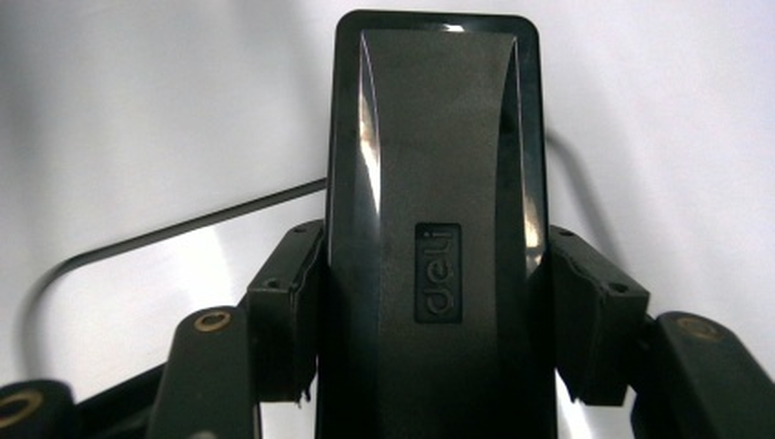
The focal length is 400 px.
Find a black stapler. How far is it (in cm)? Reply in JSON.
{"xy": [435, 227], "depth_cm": 7.8}
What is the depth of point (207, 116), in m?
0.124
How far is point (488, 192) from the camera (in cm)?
7.9
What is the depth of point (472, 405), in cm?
7.3
